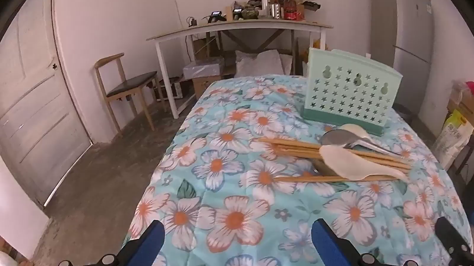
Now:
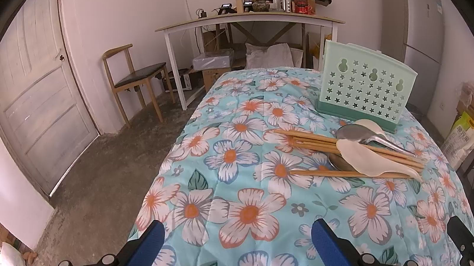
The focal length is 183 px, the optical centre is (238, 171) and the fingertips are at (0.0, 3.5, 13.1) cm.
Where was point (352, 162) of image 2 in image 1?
[335, 167]
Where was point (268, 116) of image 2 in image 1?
[254, 125]
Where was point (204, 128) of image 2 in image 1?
[192, 139]
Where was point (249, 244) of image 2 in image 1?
[235, 248]
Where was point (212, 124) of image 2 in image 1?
[200, 135]
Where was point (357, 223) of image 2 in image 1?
[341, 226]
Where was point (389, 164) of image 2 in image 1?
[374, 167]
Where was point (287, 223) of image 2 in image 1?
[271, 228]
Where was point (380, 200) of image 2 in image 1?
[365, 202]
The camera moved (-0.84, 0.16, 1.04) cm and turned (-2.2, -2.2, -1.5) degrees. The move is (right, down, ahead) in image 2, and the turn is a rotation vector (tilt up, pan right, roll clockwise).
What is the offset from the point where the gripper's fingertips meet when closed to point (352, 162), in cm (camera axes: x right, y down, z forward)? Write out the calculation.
Match in image 1: (335, 167)
Lens distortion: too large to triangulate
Depth ≈ 19.1 cm
Right of the camera ≈ 13.8 cm
Down from the camera ≈ -1.1 cm
Offset = (right, down, depth) - fingertips = (13.8, -1.1, 19.1) - (0.0, 3.5, 13.1) = (13.8, -4.6, 6.0) cm
Between the fingers? no
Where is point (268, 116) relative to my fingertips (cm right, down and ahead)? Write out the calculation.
Match in image 1: (254, 125)
Lens distortion: small
Without the rotation = (254, 125) rotated by (2.2, 2.2, 1.5) degrees = (263, 118)
Parallax in x = 263 - 268 = -5 px, too small to triangulate
Depth ≈ 27.1 cm
Right of the camera ≈ 4.7 cm
Down from the camera ≈ -8.4 cm
Offset = (right, down, depth) - fingertips = (4.7, -8.4, 27.1) - (0.0, 3.5, 13.1) = (4.7, -11.9, 14.0) cm
Between the fingers? no
